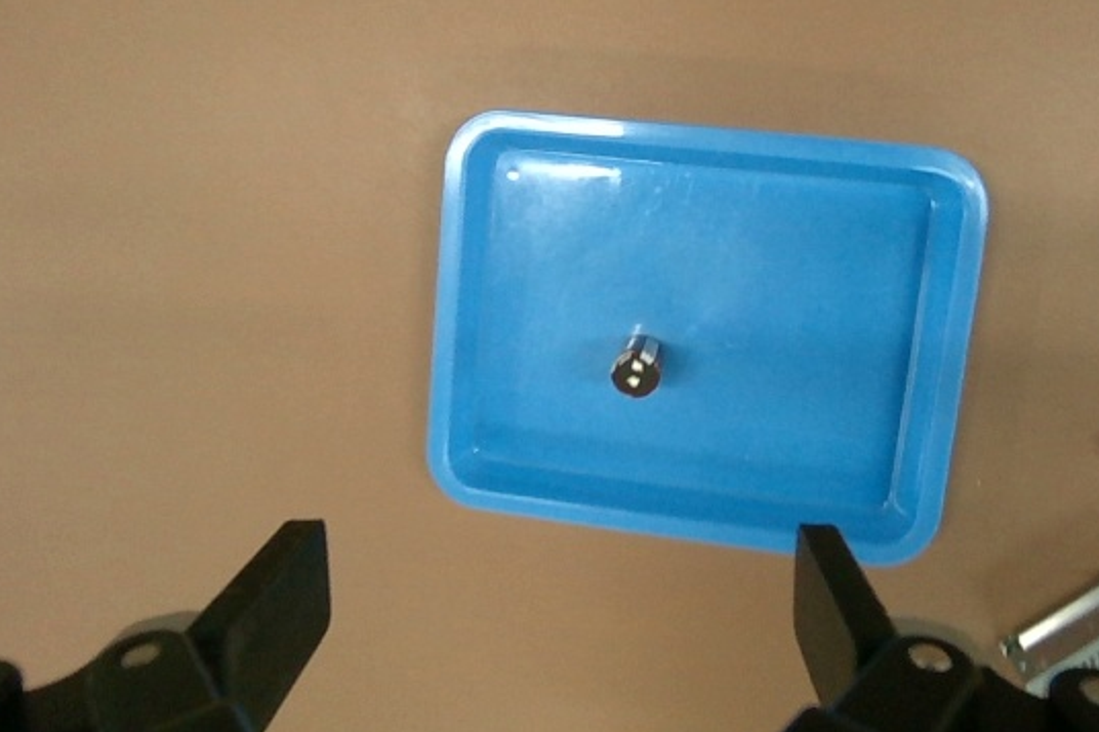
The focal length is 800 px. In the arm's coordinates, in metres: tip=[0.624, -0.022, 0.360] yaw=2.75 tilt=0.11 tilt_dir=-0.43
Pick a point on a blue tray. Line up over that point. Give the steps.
Blue tray: pixel (798, 269)
Where the gripper would land: (658, 313)
Offset right in the image ≈ 0.091 m
Offset up in the image ≈ 0.029 m
Image right, in the arm's axes = (cos(yaw), sin(yaw)) = (cos(2.75), sin(2.75)) = (-0.924, 0.382)
Image up, in the arm's axes = (-sin(yaw), cos(yaw)) = (-0.382, -0.924)
Move = offset right × image right + offset up × image up = 0.091 × (-0.924, 0.382) + 0.029 × (-0.382, -0.924) = (-0.095, 0.008) m
New position = tip + move = (0.624, -0.022) + (-0.095, 0.008) = (0.529, -0.014) m
Length of the move = √((-0.095)² + 0.008²) = 0.095 m
Lined up to begin with (within 0.02 m)? 0.095 ≥ 0.02, so no
